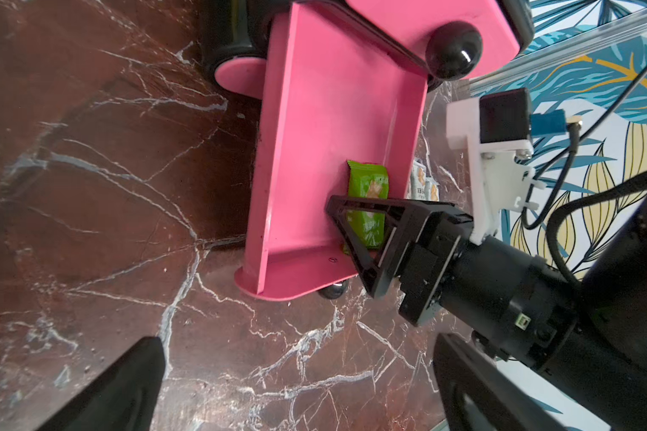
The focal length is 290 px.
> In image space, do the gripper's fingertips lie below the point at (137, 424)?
No.
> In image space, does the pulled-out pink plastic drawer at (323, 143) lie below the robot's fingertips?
No.
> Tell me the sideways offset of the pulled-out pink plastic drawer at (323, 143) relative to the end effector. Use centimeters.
2.0cm right.
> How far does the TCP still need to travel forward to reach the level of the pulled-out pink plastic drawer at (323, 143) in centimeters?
Approximately 15.5cm.
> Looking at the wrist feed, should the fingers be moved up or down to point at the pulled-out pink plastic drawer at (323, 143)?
Up.
